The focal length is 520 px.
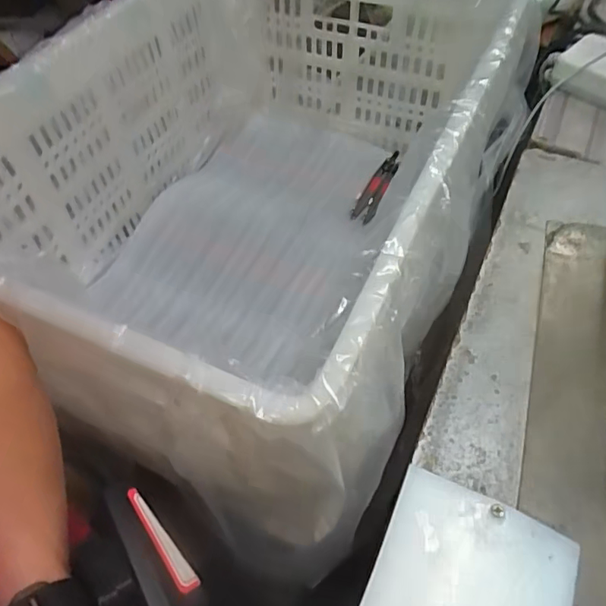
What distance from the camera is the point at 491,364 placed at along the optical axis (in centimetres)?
34.3

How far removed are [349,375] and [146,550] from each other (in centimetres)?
12.3

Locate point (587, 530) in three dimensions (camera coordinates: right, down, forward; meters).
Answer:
(0.152, 0.122, 0.277)

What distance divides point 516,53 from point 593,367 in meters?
0.262

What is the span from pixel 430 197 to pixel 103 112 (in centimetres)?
33.9

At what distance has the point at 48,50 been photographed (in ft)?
1.406

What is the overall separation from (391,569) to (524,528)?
7.4cm

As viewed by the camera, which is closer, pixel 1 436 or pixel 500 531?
pixel 1 436

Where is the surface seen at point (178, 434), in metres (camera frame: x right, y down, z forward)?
(-0.067, 0.071, 0.279)

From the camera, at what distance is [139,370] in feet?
0.818

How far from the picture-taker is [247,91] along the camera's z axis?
0.635 m

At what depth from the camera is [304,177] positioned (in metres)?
0.634

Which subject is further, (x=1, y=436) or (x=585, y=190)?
(x=585, y=190)

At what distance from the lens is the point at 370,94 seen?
23.83 inches

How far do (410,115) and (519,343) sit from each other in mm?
357

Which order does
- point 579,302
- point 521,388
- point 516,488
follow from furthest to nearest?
point 579,302 > point 521,388 > point 516,488

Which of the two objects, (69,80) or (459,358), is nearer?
(459,358)

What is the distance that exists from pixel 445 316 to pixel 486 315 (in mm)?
153

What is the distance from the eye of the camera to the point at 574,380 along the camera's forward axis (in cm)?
32.9

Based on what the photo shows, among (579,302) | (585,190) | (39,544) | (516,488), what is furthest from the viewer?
(585,190)

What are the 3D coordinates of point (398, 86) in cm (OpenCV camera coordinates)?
(10.3, -23.4, 55.9)

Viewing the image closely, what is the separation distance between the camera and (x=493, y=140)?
523mm

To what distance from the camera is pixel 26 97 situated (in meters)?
0.419
